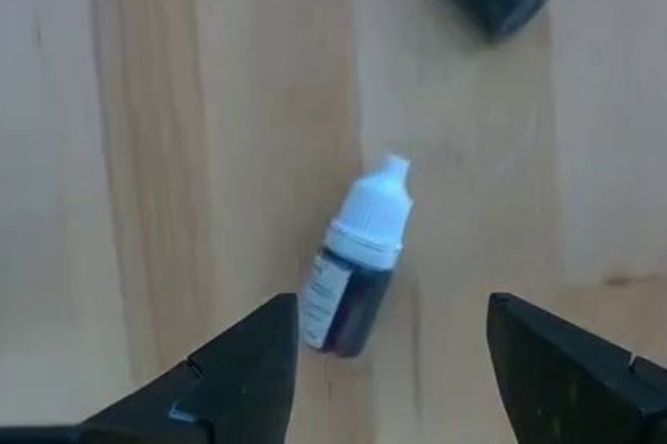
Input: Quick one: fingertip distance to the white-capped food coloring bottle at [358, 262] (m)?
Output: 0.018 metres
